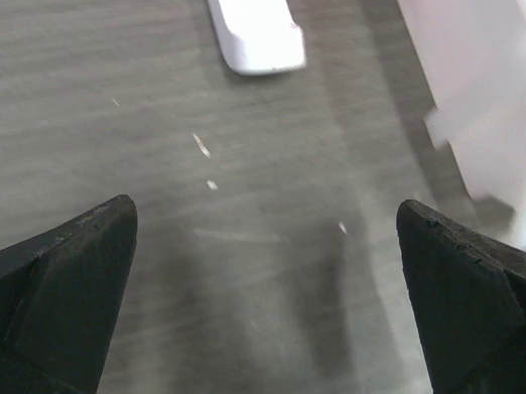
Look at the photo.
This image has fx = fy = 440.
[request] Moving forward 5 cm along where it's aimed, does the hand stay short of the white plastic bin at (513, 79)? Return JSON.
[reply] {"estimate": false}
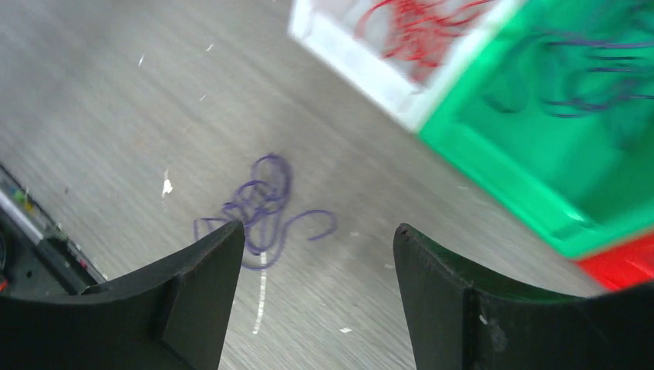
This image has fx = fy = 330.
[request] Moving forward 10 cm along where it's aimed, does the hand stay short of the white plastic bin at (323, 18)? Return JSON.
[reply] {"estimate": true}
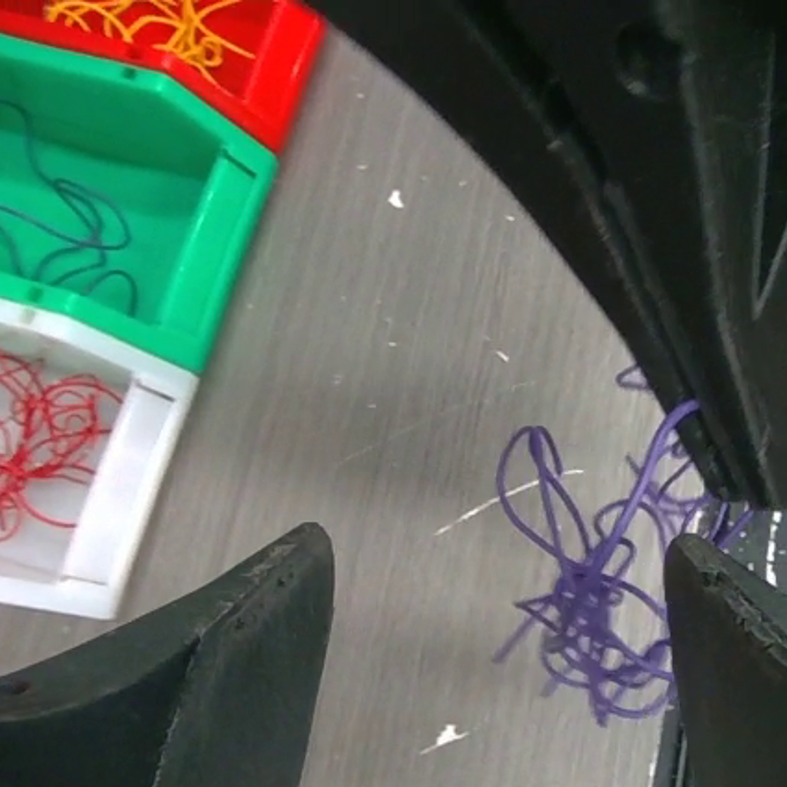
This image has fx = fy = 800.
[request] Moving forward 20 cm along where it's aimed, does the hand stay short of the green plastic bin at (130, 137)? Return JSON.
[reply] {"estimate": true}
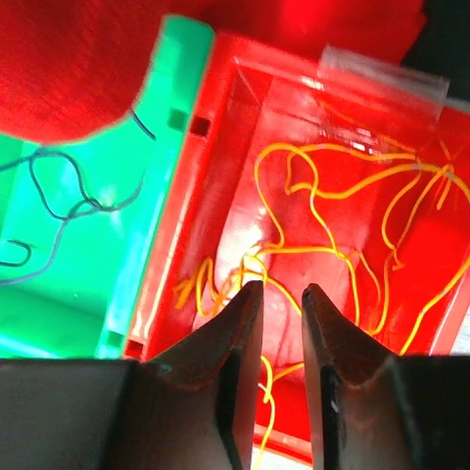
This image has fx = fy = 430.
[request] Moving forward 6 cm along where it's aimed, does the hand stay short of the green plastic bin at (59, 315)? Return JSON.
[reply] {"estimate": false}
